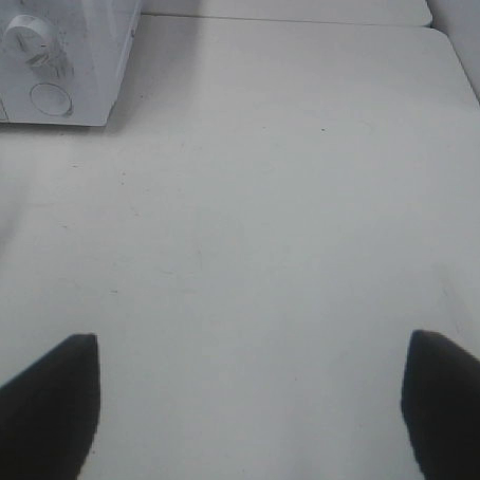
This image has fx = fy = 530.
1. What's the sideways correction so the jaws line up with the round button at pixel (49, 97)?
Left: 17.7 centimetres.
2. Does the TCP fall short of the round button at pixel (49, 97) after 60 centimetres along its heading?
Nope.
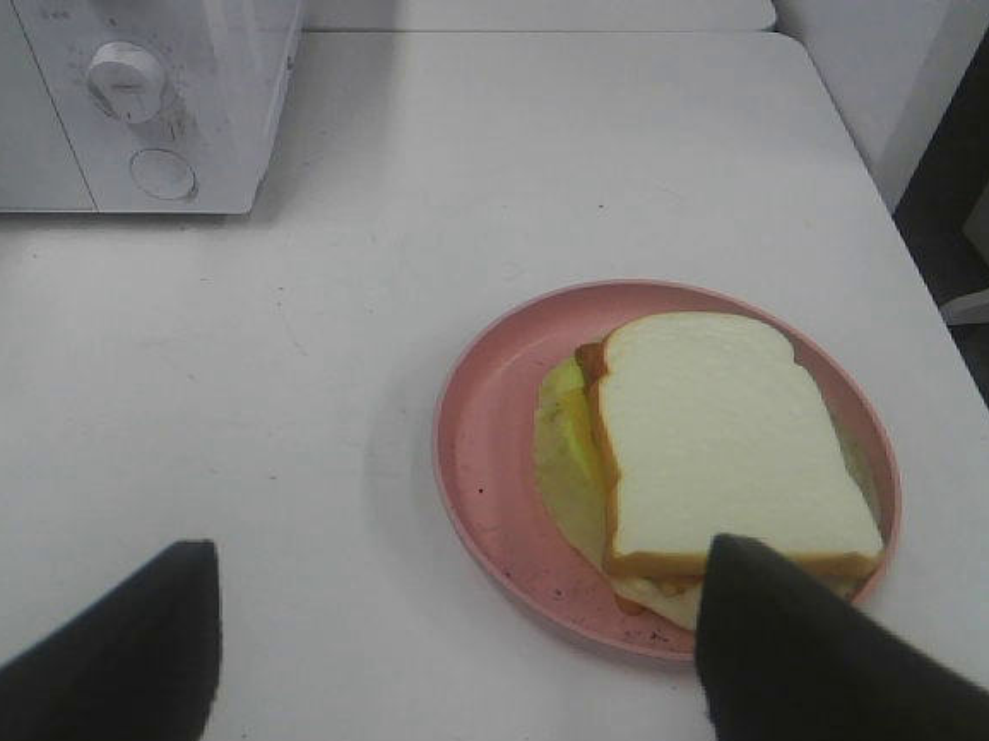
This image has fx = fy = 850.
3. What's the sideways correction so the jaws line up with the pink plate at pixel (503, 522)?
Right: 2.5 centimetres.
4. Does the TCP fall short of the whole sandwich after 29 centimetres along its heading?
Nope.
